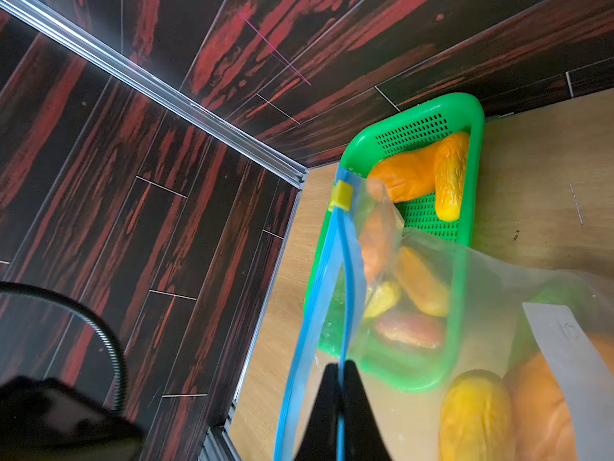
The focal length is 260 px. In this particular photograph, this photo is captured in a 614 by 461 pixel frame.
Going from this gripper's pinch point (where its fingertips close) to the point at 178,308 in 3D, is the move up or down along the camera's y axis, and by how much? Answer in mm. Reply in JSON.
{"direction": "down", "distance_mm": 139}

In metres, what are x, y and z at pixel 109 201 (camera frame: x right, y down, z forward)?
(-0.437, -0.060, 0.630)

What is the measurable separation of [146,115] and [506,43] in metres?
0.724

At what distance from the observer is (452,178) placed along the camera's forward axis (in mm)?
348

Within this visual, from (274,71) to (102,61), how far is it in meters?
0.408

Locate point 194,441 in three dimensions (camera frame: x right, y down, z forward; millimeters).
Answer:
(-302, 539, 748)

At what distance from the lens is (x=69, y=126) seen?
0.588 m

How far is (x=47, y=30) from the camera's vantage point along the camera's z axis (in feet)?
1.824

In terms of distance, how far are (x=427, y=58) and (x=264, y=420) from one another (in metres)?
0.714

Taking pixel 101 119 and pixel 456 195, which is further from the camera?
pixel 101 119

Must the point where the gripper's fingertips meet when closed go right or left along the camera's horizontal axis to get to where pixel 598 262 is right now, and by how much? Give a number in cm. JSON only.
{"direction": "right", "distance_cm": 30.1}

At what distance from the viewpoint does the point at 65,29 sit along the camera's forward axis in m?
0.553

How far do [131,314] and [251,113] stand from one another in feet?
1.736

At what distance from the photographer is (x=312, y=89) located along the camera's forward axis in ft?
1.544

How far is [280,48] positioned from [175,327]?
657mm

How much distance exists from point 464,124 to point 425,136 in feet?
0.242

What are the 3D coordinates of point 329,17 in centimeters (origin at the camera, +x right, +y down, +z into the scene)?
(3.1, -25.7, 32.9)

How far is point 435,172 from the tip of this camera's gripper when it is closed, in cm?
36.3

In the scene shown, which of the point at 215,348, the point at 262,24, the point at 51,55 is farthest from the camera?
the point at 215,348

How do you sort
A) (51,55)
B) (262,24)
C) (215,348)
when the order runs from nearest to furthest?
(262,24)
(51,55)
(215,348)

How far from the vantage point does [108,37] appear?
1.798ft

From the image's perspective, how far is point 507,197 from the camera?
1.089 feet

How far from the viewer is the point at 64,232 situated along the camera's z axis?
0.592 meters

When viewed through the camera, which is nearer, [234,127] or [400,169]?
[400,169]

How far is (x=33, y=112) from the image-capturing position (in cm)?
56.0

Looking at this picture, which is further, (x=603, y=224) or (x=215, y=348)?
(x=215, y=348)

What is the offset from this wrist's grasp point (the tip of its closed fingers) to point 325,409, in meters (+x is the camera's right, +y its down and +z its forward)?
(-0.006, -0.004, -0.024)
